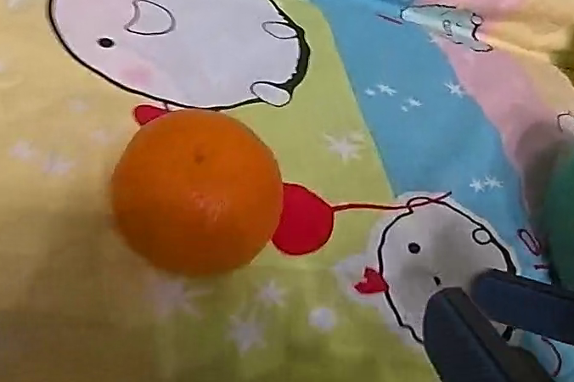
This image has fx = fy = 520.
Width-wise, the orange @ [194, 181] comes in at 2.5 inches.
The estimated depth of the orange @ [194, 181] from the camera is 7.0 inches.
